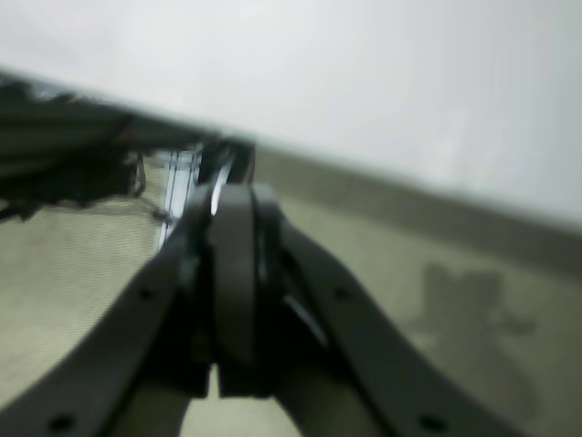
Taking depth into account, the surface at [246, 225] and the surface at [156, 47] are 16.4 cm apart.
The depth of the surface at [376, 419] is 6.1 cm.
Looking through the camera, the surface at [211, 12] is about 22.6 cm away.
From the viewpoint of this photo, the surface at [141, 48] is 23.1 cm away.
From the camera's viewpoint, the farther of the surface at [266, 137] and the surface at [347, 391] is the surface at [266, 137].
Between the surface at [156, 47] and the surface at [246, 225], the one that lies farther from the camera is the surface at [156, 47].
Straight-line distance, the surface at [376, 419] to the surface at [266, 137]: 18.8 cm.
